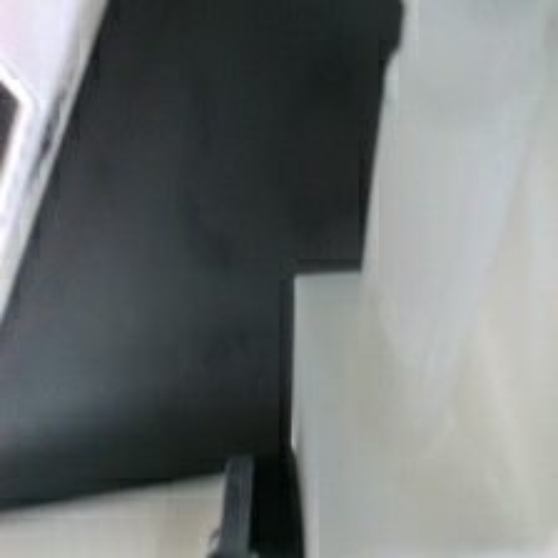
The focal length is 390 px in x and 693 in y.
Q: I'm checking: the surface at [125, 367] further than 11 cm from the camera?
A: Yep
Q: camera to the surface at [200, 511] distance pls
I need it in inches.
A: 6.8 in or so.
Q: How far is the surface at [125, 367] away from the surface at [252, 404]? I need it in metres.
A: My estimate is 0.052 m.
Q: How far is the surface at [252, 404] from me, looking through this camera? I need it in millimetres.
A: Somewhere near 167 mm.
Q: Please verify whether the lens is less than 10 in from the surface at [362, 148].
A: Yep
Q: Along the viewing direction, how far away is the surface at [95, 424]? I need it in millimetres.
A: It's about 172 mm away.
